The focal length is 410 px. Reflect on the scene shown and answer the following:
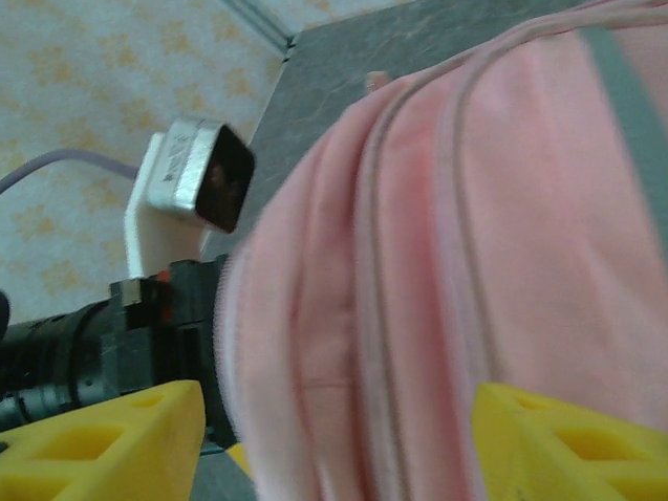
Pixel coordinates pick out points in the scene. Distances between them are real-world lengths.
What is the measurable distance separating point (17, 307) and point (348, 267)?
68.4 centimetres

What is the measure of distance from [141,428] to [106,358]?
0.07 meters

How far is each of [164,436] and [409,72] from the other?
1.637ft

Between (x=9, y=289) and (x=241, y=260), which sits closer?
(x=241, y=260)

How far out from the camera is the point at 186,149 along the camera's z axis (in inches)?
6.71

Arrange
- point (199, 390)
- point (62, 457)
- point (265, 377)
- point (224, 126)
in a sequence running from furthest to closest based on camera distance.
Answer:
point (224, 126) → point (265, 377) → point (199, 390) → point (62, 457)

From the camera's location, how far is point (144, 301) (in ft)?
0.46

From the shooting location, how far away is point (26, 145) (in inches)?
22.57

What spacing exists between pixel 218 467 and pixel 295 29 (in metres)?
0.71

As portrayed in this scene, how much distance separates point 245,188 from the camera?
0.663 feet

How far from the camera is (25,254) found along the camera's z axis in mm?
604

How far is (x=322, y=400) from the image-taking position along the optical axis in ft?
0.40

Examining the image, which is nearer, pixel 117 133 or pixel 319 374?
pixel 319 374

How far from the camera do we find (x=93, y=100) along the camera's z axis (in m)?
0.61

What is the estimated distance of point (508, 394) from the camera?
8.3 cm

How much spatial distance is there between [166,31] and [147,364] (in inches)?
26.90

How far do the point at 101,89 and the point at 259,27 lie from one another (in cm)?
29.4

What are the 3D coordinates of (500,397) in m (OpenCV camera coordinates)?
(0.033, 0.029, 0.081)

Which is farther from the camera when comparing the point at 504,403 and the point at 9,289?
the point at 9,289

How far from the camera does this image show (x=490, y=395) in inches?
3.30

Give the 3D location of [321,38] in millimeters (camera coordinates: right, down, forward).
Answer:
(-20, -342, 653)

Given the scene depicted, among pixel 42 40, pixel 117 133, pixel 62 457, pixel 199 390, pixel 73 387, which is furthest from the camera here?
pixel 117 133

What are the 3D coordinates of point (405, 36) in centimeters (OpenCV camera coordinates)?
(9.1, -27.3, 51.6)
